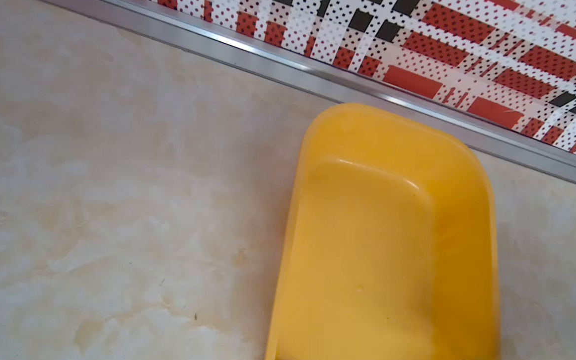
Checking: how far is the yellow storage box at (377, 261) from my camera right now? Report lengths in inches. Depth: 11.4 inches.
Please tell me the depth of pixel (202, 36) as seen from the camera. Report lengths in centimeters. 34.8 centimeters from the camera.
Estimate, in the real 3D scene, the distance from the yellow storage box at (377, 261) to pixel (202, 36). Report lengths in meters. ~0.264 meters
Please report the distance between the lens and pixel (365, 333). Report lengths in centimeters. Estimated at 26.5 centimeters.
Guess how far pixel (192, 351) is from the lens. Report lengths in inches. Its depth is about 9.1 inches.
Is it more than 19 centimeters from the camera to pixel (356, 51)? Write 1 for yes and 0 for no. 1
